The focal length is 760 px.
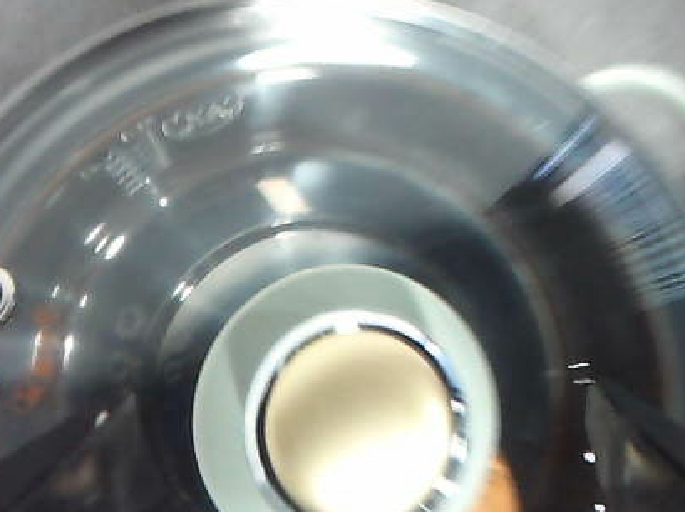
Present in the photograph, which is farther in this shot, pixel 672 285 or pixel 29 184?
pixel 672 285

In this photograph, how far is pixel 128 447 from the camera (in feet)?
0.396

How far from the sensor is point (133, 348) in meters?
0.295

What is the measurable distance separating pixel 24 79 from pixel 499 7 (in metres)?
0.233

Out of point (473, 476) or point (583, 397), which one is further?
point (583, 397)

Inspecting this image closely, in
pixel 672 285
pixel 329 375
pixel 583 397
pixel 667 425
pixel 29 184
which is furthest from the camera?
pixel 583 397

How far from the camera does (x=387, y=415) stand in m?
0.157

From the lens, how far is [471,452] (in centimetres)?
17.7

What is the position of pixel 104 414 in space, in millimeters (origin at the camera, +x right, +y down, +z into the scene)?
(-35, 23, 115)

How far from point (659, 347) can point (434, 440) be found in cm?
11.5

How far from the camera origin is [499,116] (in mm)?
239

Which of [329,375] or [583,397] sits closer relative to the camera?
[329,375]

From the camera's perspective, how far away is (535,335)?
0.315 m

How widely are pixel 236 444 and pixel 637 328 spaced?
0.469 ft

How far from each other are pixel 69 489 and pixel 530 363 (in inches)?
9.49

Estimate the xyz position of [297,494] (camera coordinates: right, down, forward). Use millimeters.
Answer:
(-9, 47, 154)

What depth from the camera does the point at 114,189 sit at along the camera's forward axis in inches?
9.10

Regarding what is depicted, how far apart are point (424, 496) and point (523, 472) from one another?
0.166m

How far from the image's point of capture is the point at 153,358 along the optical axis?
304 millimetres

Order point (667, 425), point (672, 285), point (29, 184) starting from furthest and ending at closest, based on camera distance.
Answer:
point (672, 285) > point (29, 184) > point (667, 425)

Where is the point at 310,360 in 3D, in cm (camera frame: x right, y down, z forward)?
(-0.6, 2.1, 15.7)

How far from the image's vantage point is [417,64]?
23.1cm
